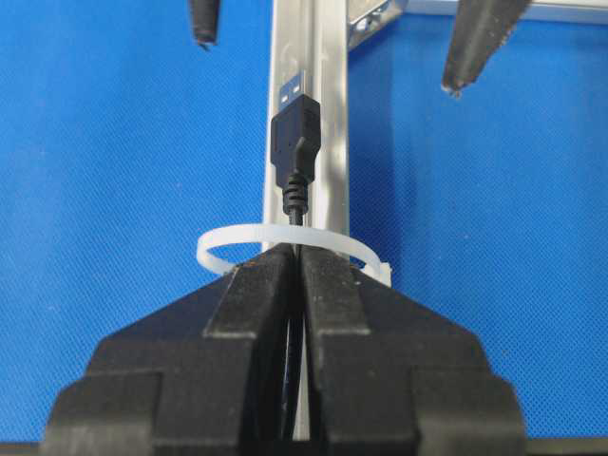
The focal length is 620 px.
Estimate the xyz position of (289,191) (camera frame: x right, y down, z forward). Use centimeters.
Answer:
(-0.3, -1.1, 14.9)

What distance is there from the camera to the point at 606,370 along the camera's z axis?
0.210 metres

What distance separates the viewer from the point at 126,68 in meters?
0.259

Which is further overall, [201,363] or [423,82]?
[423,82]

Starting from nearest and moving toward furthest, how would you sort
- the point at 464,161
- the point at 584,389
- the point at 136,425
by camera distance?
the point at 136,425
the point at 584,389
the point at 464,161

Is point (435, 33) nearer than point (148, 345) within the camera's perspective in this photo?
No

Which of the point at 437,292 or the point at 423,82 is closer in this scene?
the point at 437,292

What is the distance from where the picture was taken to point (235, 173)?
23.9 centimetres

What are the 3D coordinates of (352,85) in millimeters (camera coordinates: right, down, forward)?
(22, -63, 256)

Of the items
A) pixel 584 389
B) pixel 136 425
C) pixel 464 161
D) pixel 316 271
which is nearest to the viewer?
pixel 136 425

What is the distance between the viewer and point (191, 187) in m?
0.237

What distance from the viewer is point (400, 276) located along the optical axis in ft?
0.732

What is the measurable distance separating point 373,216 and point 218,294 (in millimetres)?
128

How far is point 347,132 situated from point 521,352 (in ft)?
0.318

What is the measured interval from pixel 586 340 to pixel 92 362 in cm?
18.4

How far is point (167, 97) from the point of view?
9.97 inches

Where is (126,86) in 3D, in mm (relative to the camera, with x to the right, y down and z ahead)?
(-72, -62, 255)

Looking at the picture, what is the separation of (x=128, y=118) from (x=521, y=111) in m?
0.160

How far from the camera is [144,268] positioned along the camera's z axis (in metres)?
0.223

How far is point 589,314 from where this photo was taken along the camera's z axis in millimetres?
218

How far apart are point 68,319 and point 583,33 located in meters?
0.242

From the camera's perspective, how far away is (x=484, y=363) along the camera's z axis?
3.30 inches

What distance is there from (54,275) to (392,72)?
156mm
